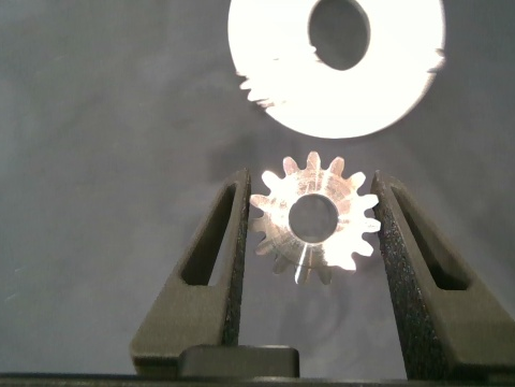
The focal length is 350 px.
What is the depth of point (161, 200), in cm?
23.6
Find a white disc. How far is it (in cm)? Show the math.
Pixel: (335, 103)
Edges: (236, 69), (431, 69)
Apparent size = 431 − 236 = 195 px
Actual size ≈ 13.2 cm
Distance from the camera = focal length × actual size / apparent size = 350 × 13.2 / 195 = 23.7 cm
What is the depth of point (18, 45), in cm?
21.4
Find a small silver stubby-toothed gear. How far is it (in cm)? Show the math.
Pixel: (304, 254)
Edges: (315, 152), (315, 270)
Apparent size = 270 − 152 = 118 px
Actual size ≈ 3.8 cm
Distance from the camera = focal length × actual size / apparent size = 350 × 3.8 / 118 = 11.3 cm
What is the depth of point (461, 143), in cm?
25.8
